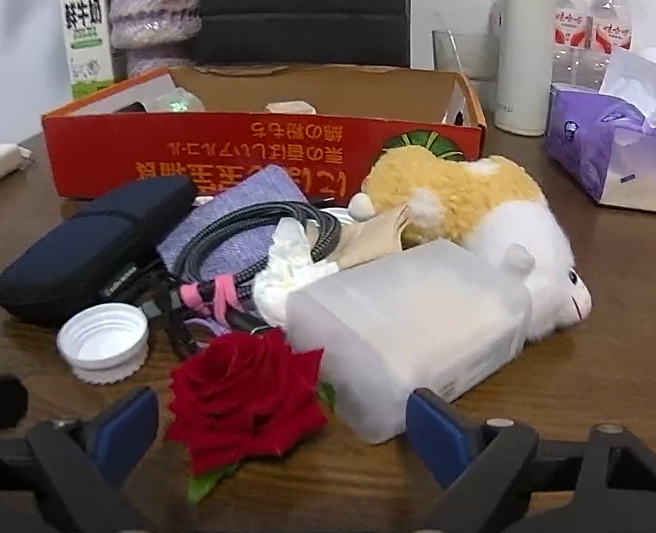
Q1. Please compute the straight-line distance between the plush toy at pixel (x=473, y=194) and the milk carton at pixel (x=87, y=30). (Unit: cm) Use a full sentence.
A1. In the real scene, the plush toy at pixel (x=473, y=194) and the milk carton at pixel (x=87, y=30) are separated by 60.4 centimeters, point to point.

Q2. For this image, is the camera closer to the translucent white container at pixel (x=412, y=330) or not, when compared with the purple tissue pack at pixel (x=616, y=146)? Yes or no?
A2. yes

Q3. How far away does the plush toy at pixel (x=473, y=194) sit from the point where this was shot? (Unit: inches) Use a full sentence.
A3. Relative to the camera, the plush toy at pixel (x=473, y=194) sits at a depth of 9.9 inches.

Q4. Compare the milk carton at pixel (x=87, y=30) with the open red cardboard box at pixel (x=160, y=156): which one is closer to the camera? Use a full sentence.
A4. Comparing the milk carton at pixel (x=87, y=30) with the open red cardboard box at pixel (x=160, y=156), the nearer to the camera is the open red cardboard box.

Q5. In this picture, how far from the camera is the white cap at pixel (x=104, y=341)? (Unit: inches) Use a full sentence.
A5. Seen from the camera, the white cap at pixel (x=104, y=341) lies at a depth of 7.9 inches.

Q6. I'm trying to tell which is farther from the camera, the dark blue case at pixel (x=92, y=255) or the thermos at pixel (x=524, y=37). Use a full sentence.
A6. Depth comparison of the dark blue case at pixel (x=92, y=255) and the thermos at pixel (x=524, y=37): the farther is the thermos.

